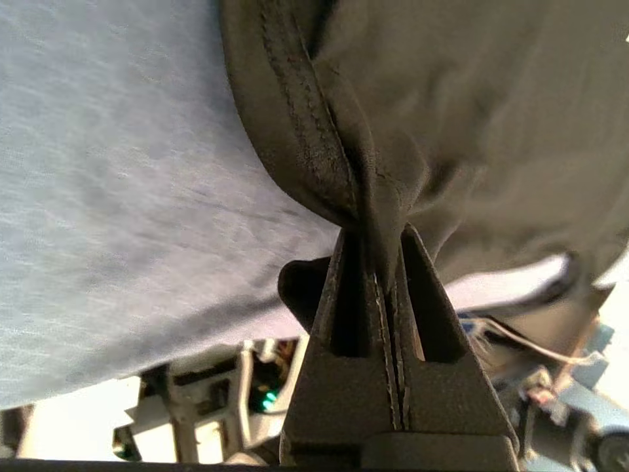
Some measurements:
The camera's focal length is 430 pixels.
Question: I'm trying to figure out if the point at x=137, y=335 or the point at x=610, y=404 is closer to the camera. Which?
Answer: The point at x=137, y=335

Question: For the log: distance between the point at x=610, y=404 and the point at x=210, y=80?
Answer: 163.1cm

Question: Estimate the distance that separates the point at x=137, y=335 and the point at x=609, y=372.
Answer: 151.1cm

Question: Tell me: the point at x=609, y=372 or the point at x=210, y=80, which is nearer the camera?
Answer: The point at x=210, y=80

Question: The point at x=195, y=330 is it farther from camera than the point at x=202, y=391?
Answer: No

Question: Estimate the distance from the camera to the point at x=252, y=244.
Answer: 17.5cm

